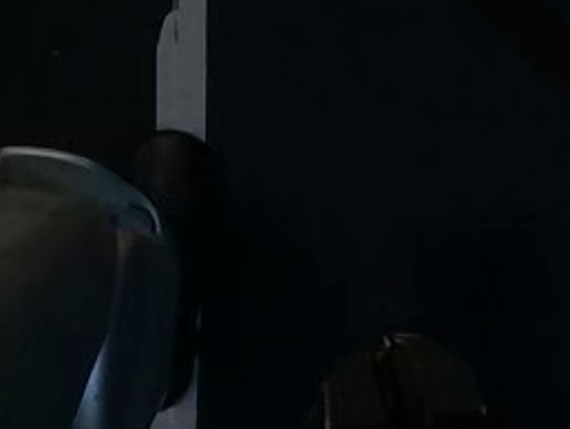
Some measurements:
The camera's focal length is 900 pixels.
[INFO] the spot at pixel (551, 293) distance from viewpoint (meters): 0.632
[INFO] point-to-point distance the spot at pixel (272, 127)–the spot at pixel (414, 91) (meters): 0.100
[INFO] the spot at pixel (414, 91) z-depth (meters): 0.612
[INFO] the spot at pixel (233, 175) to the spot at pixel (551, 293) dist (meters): 0.241
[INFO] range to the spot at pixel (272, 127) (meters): 0.616
